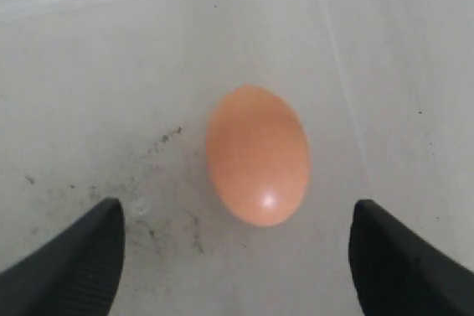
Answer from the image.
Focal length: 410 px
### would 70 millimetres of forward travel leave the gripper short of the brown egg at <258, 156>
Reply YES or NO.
NO

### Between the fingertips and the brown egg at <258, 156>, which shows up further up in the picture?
the brown egg at <258, 156>

